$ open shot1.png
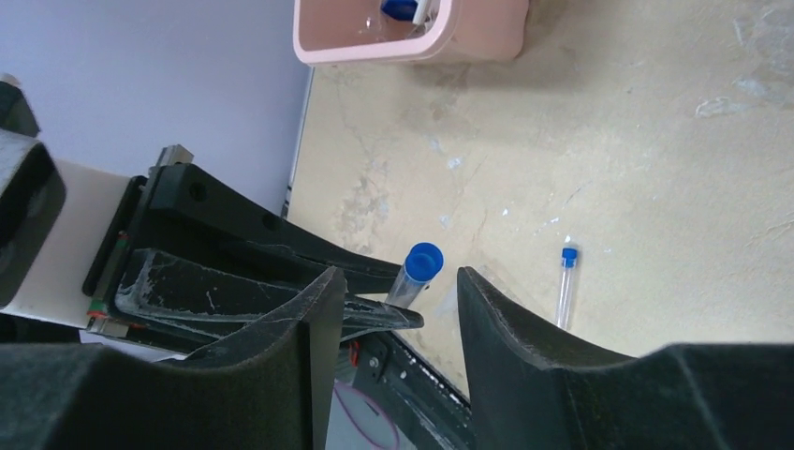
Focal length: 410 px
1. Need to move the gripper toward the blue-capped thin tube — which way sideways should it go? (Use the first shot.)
right
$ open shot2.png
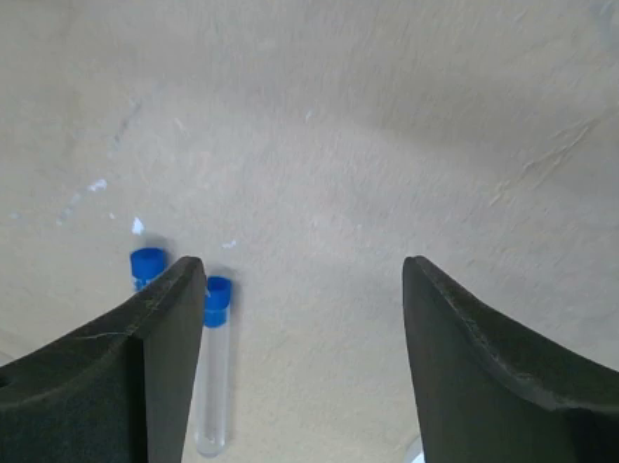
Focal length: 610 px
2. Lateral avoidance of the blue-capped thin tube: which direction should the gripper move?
right
